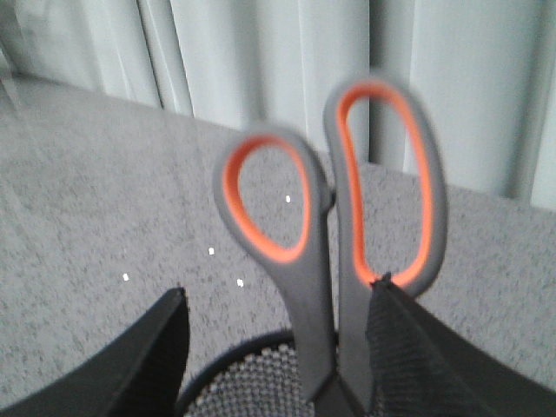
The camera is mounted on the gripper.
### Could you estimate how far pixel [55, 249] is from the camera, in metres?
0.362m

### Tell me how far into the scene pixel [161, 57] sits, measured from the camera. In metres, please.
0.586m

### If you stretched a string from pixel [55, 249] straight to pixel [127, 366], how long would it be, in metres?
0.330m

